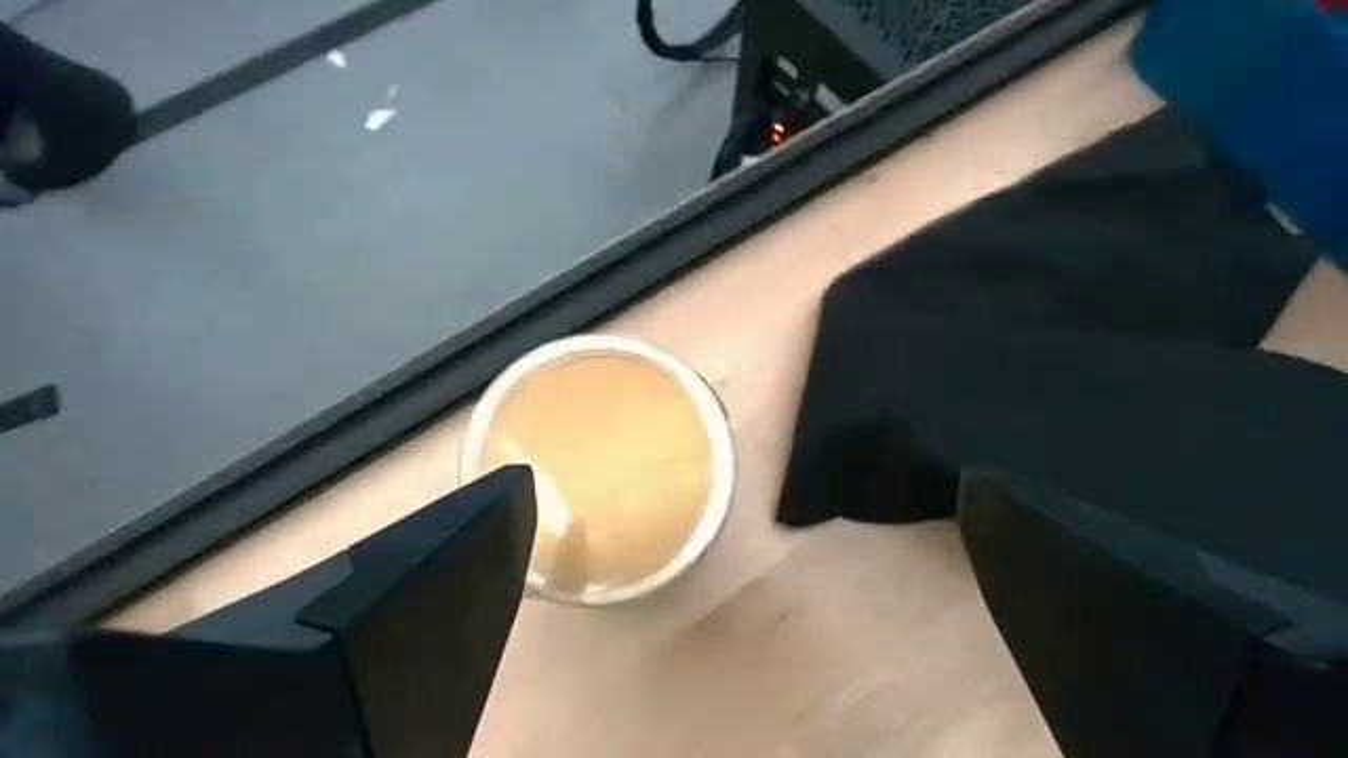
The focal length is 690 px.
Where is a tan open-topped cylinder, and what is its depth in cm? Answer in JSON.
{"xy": [597, 468], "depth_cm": 14.5}
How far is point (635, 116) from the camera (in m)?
1.330
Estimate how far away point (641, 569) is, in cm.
13.9
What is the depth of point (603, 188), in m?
1.283
